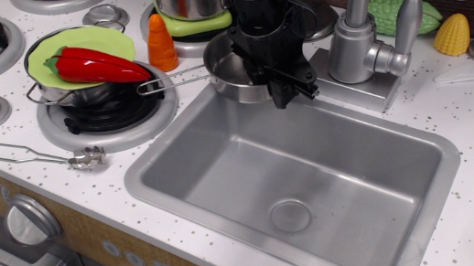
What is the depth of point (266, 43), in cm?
46.0
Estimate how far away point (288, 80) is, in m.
0.50
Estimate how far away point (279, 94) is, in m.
0.51
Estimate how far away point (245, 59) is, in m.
0.51
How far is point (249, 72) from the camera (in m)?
0.53
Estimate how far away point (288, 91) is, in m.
0.51
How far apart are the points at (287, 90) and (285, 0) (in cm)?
9.3
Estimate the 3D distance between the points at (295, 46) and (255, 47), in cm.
3.8
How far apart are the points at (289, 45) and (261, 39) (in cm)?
4.5
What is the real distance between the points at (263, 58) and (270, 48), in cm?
2.2
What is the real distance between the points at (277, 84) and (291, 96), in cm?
4.3
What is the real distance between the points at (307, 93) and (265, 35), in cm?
7.3
